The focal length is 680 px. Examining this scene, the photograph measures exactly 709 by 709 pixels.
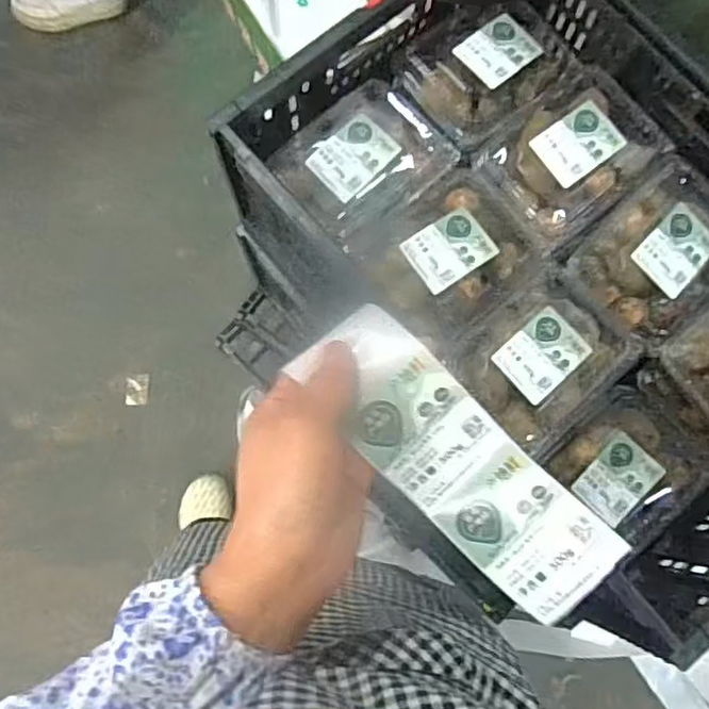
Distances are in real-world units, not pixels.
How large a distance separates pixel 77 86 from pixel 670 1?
1.49 m

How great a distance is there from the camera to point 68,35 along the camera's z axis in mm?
1519

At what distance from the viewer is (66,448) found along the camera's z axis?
130.9cm

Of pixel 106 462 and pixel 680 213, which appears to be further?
pixel 106 462

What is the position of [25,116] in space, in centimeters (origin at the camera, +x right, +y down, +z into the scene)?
(-73.6, -53.1, 152.7)

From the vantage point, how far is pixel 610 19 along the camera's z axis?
2.268 ft

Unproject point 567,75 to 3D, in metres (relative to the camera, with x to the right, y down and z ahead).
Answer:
(0.231, -0.303, 0.741)

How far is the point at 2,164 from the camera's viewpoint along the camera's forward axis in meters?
1.52

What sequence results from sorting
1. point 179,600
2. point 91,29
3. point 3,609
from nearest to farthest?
1. point 179,600
2. point 3,609
3. point 91,29

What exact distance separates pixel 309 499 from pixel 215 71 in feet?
4.50

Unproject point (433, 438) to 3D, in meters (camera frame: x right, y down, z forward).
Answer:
(0.042, 0.044, 0.359)

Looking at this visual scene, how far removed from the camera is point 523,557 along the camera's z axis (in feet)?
1.15

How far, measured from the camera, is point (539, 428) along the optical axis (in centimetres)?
64.4

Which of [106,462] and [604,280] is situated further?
[106,462]

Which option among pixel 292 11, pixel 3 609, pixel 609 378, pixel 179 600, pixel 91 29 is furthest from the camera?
pixel 91 29

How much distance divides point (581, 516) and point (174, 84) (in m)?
1.39

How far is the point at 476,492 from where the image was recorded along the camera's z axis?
371 mm

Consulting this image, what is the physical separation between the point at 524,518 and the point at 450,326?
1.033 ft

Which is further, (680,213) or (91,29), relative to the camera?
(91,29)

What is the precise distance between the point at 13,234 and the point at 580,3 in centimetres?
126.2

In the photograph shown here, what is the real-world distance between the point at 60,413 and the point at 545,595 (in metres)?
1.18

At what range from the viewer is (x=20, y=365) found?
1.41 metres

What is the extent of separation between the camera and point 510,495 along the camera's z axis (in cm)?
36.7
